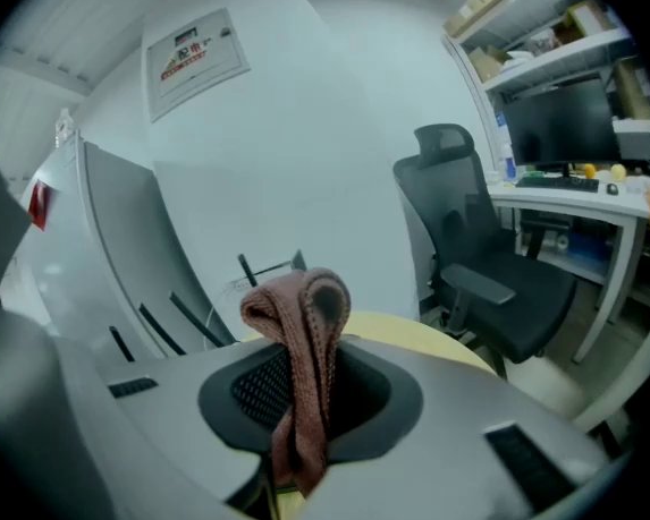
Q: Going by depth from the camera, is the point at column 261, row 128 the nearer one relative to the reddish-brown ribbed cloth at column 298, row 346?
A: no
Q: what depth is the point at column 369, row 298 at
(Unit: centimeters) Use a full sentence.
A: Along the camera's viewing axis, the point at column 369, row 298 is 75.0 cm out.
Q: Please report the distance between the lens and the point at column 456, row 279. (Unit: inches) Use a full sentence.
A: The camera is separated from the point at column 456, row 279 by 16.9 in.
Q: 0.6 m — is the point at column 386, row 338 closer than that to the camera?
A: yes
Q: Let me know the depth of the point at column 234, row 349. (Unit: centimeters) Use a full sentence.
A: The distance from the camera to the point at column 234, row 349 is 7.4 cm.
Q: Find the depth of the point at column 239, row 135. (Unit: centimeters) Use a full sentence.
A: From where the picture was taken, the point at column 239, row 135 is about 47.6 cm away.
